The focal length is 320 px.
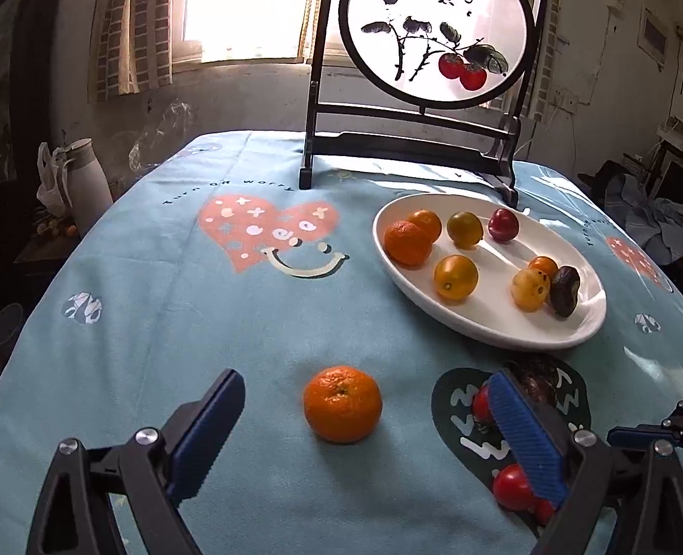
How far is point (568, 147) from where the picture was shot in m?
1.033

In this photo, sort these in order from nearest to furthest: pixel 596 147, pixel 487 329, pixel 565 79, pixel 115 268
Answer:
pixel 487 329 < pixel 115 268 < pixel 565 79 < pixel 596 147

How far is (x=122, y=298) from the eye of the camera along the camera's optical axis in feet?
0.726

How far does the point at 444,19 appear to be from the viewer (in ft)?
1.110

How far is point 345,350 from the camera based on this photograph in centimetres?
22.3

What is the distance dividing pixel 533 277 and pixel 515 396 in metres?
0.197

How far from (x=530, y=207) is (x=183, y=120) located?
100.8 centimetres

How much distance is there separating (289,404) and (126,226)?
27.1 centimetres

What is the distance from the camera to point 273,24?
773 mm

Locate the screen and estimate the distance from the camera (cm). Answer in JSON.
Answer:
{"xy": [433, 32], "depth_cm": 35.7}

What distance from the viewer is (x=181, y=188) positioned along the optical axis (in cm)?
37.2

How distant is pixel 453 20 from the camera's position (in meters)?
0.337

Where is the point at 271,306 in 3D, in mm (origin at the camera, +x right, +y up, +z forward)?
(-55, -23, 245)

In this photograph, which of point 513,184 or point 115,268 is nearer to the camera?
point 115,268

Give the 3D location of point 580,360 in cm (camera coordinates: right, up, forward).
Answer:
(21.9, -7.6, 22.4)

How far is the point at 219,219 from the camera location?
31.9cm

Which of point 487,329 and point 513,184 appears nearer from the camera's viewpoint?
point 487,329

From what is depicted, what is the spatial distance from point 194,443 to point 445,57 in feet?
1.725

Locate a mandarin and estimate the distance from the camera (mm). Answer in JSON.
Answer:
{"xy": [342, 403], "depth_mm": 159}
